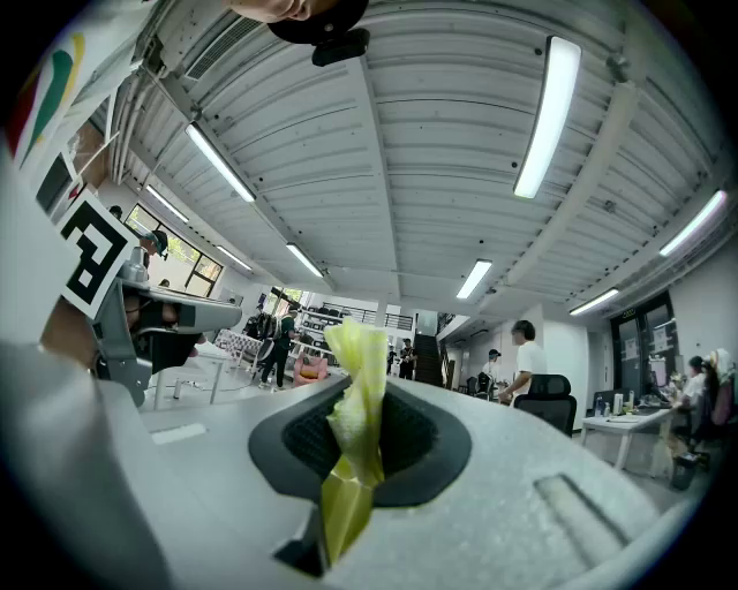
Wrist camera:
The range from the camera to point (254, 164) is 67in.
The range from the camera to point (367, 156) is 58in.
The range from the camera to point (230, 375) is 103in.
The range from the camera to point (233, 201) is 94in.
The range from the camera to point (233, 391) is 80in.
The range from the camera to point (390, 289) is 172in.
